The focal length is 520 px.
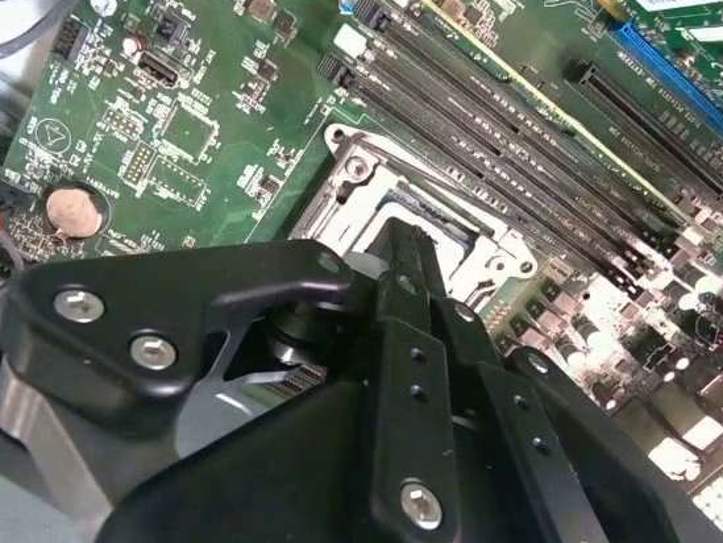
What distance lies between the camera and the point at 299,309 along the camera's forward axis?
0.11 metres

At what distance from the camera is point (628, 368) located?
0.24 meters

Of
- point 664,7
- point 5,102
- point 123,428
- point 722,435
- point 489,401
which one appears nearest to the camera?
point 123,428

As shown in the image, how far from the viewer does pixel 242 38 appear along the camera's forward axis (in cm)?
18.2

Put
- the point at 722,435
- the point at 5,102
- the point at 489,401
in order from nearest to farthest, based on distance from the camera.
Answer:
the point at 489,401 < the point at 5,102 < the point at 722,435

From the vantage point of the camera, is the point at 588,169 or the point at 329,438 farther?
the point at 588,169

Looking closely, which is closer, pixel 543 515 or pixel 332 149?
pixel 543 515

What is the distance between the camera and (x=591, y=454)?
98mm

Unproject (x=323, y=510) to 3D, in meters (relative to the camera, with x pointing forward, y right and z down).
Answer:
(0.064, -0.005, 0.030)

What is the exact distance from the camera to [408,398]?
3.14 inches

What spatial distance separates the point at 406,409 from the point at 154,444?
0.116 feet

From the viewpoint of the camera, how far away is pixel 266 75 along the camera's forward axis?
186 mm

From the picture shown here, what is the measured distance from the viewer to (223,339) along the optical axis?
9.3 centimetres

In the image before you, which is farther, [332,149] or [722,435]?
[722,435]

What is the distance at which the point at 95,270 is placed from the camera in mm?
78

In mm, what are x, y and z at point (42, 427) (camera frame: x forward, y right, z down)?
(68, -42, 21)

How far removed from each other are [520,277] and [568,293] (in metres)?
0.02

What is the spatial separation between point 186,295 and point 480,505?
55 millimetres

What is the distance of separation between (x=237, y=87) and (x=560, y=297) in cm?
15.4

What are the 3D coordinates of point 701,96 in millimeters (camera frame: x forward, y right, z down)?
(185, 122, -63)

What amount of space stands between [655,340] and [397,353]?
190 millimetres

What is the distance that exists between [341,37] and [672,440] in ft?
0.71

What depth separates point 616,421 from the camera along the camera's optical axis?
252 mm
